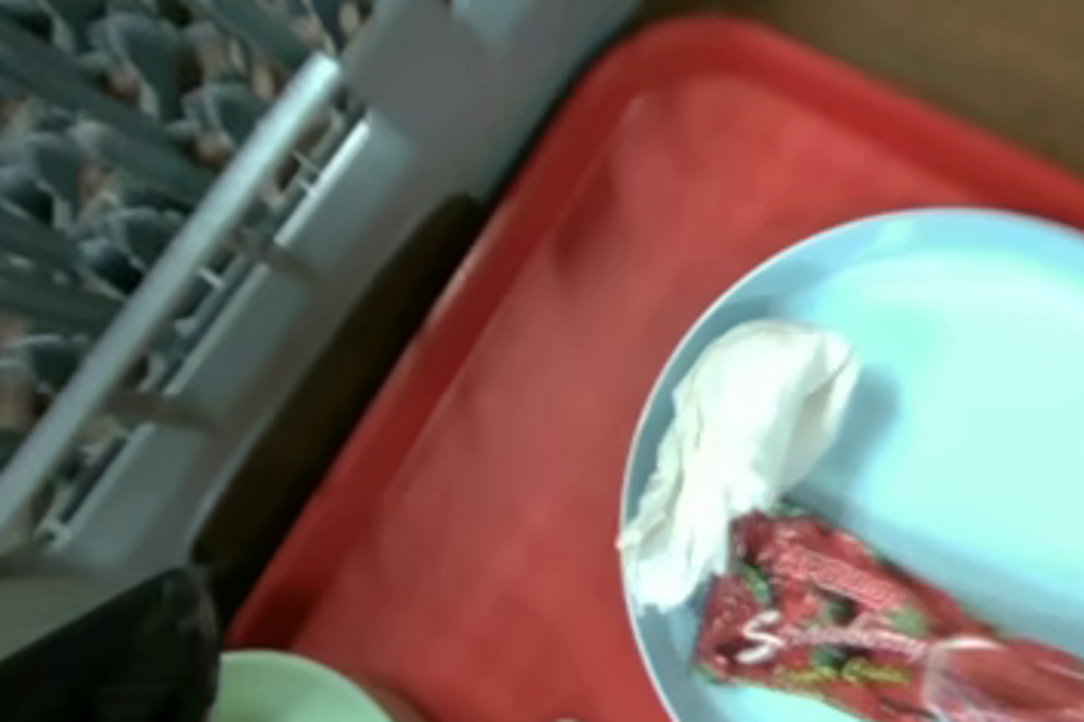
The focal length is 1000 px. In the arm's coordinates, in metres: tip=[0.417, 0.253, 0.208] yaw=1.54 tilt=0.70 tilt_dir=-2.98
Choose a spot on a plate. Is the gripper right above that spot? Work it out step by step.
Plate: at (1067, 456)
Where the gripper would land: (767, 553)
Offset right in the picture ≈ 0.085 m
Offset up in the picture ≈ 0.028 m
Picture right, in the arm's axes = (cos(yaw), sin(yaw)) = (cos(1.54), sin(1.54)) = (0.031, 1.000)
Picture up, in the arm's axes = (-sin(yaw), cos(yaw)) = (-1.000, 0.031)
Move = offset right × picture right + offset up × picture up = 0.085 × (0.031, 1.000) + 0.028 × (-1.000, 0.031) = (-0.025, 0.086) m
Goal = tip + move = (0.417, 0.253) + (-0.025, 0.086) = (0.392, 0.339) m
Length of the move = √((-0.025)² + 0.086²) = 0.090 m
Lined up (within 0.02 m)? 0.090 ≥ 0.02, so no
